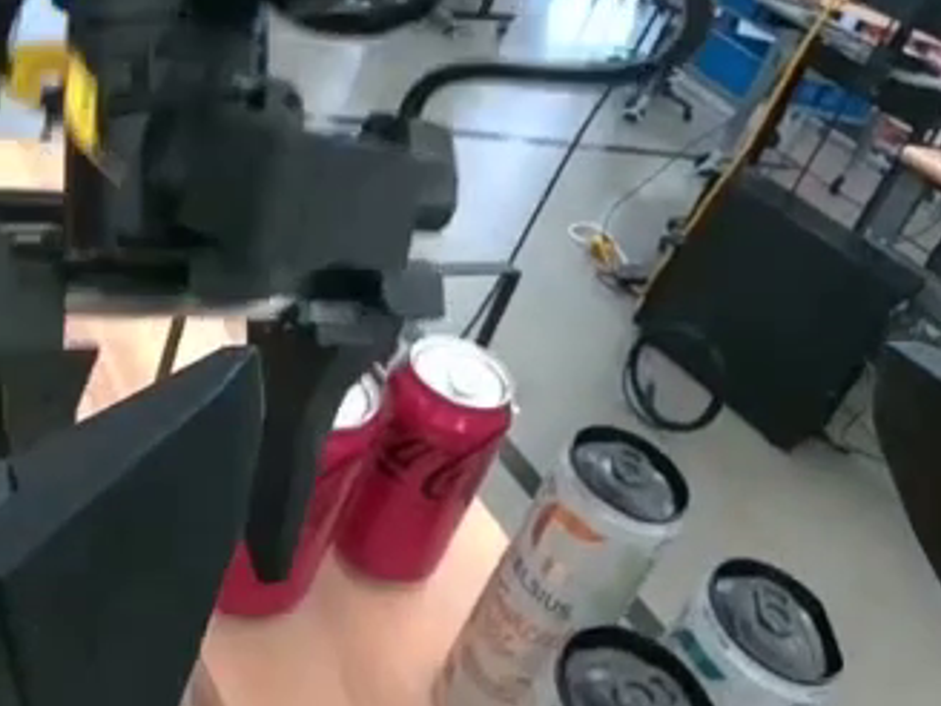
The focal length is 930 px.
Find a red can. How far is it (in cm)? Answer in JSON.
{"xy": [451, 383], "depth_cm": 44.6}
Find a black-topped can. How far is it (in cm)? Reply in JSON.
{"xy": [618, 684], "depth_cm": 28.9}
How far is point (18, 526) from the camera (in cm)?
6.4
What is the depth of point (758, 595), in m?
0.349
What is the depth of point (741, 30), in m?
4.389
